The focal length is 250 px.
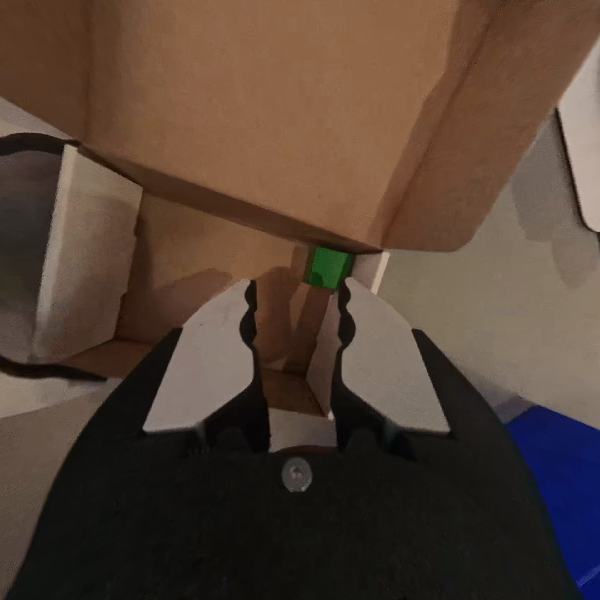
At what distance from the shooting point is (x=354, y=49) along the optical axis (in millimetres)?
100

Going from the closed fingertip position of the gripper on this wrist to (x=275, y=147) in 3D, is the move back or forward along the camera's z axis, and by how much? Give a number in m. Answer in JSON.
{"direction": "back", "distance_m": 0.030}

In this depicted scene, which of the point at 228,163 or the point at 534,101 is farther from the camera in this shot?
the point at 228,163

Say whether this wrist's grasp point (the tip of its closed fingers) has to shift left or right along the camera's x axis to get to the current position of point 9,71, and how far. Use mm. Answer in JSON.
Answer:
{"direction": "left", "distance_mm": 84}

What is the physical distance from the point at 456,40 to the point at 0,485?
0.359 m

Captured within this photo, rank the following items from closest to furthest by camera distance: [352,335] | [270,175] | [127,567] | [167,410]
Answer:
1. [127,567]
2. [167,410]
3. [352,335]
4. [270,175]

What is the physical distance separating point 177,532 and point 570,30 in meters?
0.160

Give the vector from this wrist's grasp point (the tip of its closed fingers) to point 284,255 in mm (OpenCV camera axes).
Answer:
(-11, -23, 41)

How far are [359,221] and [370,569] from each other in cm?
12.7

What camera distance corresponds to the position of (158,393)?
0.068 m

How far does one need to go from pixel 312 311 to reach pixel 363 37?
14.8 centimetres

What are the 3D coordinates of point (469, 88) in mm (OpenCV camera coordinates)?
(70, -87, 104)

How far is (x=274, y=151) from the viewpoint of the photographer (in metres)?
0.114

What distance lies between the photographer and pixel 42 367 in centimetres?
11.0

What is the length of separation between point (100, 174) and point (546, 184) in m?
0.327

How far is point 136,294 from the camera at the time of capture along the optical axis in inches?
6.64

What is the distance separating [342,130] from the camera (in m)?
0.113

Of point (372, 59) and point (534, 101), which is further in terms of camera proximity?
point (372, 59)

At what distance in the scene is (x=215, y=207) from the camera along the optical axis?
15.0 centimetres

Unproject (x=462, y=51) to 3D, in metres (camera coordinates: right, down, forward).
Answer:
(0.067, -0.102, 0.103)

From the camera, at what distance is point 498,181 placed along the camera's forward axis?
0.087m

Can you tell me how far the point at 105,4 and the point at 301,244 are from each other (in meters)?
0.134

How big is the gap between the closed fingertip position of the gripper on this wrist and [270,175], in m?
0.056

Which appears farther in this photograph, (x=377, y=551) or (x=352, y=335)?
(x=352, y=335)

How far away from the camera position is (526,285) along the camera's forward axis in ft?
0.761

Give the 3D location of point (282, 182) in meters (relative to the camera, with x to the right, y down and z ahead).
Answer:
(-0.008, -0.056, 0.120)

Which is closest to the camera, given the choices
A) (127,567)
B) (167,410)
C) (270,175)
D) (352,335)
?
(127,567)
